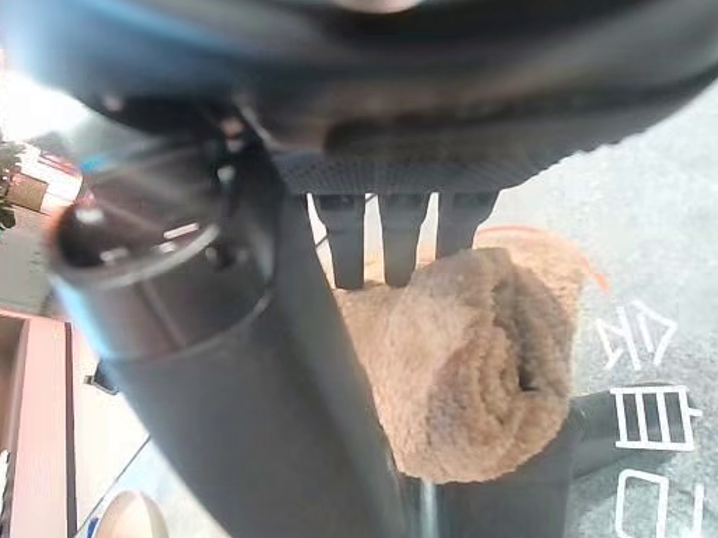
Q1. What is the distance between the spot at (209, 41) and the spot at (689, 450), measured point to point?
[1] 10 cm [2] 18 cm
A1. [2]

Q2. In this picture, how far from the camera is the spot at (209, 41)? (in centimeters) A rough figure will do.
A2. 5 cm

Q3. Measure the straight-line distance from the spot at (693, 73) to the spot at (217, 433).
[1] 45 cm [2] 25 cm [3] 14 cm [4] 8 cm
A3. [4]

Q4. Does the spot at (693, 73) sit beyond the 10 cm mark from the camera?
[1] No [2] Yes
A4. [1]

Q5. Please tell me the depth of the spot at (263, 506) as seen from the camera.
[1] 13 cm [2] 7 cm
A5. [2]

